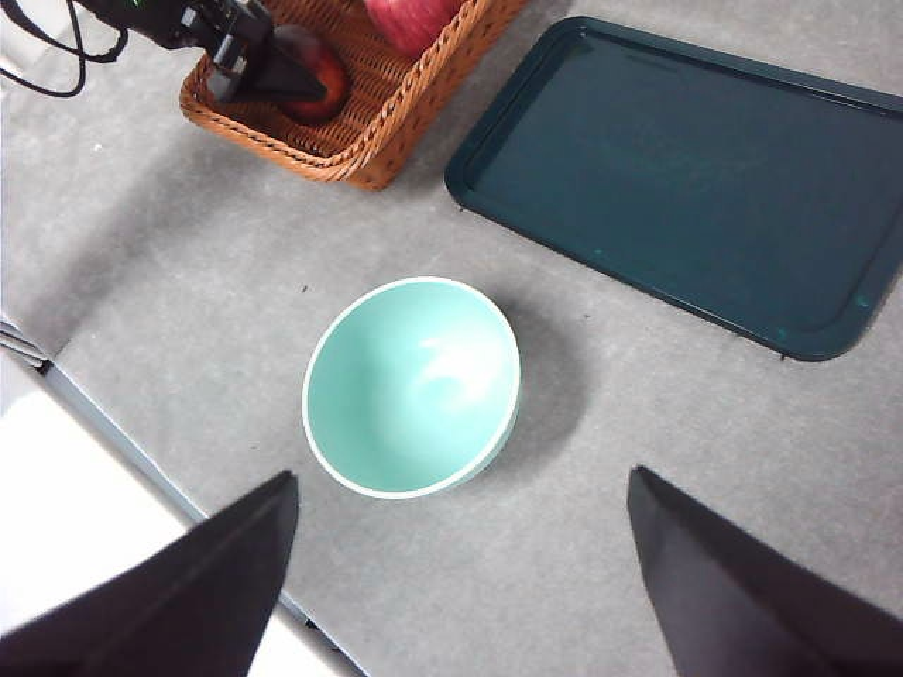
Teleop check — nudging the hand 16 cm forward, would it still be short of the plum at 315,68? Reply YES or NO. YES
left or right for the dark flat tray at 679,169 The dark flat tray at 679,169 is positioned to the gripper's right.
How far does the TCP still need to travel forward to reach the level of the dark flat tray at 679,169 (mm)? Along the gripper's pointing direction, the dark flat tray at 679,169 lies ahead of the fingertips by 289 mm.
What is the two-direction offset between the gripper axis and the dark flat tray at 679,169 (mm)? The alignment correction needed for the dark flat tray at 679,169 in the gripper's frame is 130 mm to the right and 27 mm up.
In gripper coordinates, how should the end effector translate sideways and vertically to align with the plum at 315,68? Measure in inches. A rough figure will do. The alignment correction needed for the plum at 315,68 in gripper coordinates is 4 in to the left and 3 in up.
